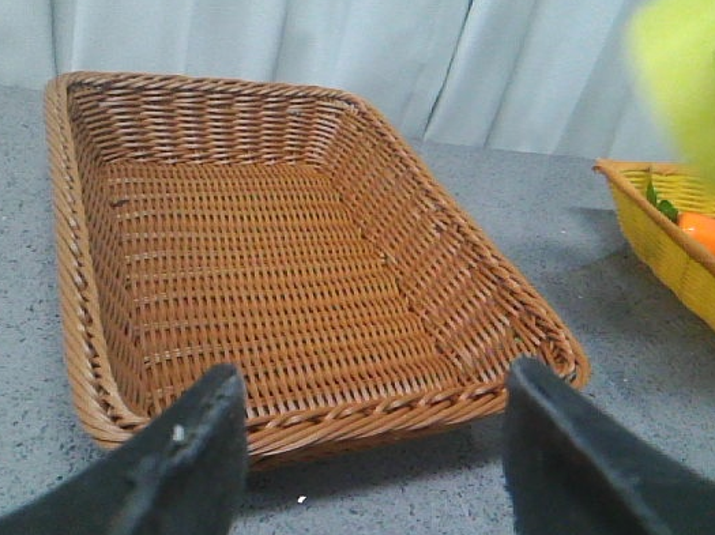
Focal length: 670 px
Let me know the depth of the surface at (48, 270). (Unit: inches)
about 15.6 in
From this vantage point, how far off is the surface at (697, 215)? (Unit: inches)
about 22.5 in
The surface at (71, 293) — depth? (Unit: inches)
about 11.3 in
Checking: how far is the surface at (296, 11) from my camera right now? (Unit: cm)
about 59.4 cm
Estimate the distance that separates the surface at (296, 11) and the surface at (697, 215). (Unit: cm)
about 39.2 cm
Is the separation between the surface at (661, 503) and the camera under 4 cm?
nope
